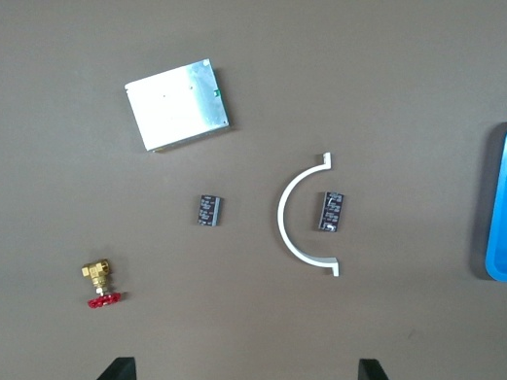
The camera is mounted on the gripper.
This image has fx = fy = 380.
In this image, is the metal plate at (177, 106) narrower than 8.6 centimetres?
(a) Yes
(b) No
(b)

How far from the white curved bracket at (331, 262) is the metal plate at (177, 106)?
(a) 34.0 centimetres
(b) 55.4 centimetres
(a)

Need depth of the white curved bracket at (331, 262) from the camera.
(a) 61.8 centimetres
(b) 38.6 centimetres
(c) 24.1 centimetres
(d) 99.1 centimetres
(a)

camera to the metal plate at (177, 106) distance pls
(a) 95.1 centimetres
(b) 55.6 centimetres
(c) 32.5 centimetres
(b)

